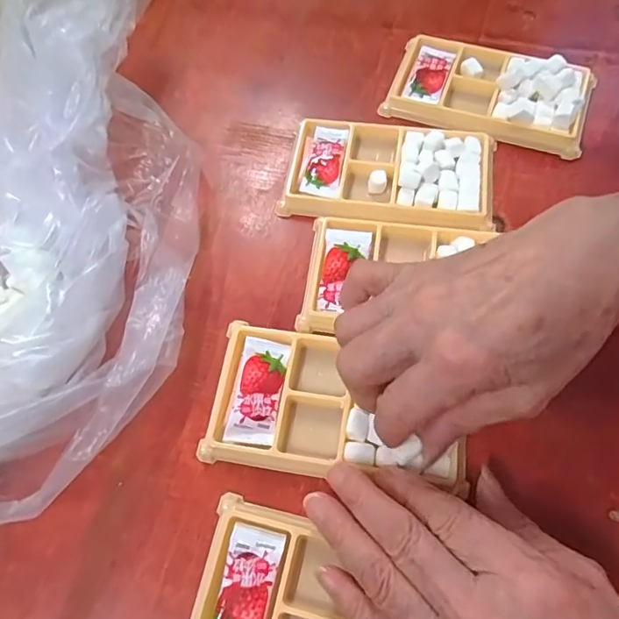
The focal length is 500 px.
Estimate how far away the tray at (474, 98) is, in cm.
35.4
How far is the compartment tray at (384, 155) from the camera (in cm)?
33.3
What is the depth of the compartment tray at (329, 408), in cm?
27.0
